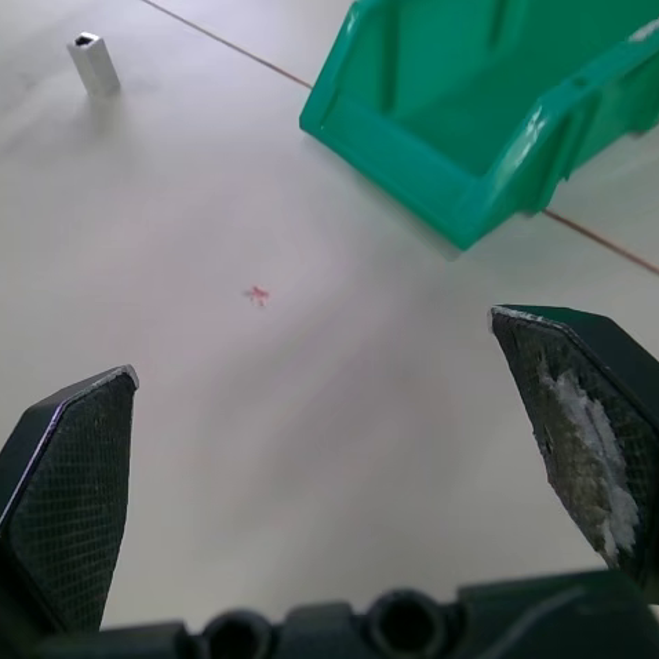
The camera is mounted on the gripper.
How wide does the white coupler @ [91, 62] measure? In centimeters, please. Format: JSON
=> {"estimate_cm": 2.3}
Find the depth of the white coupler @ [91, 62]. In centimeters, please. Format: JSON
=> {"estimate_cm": 35.3}
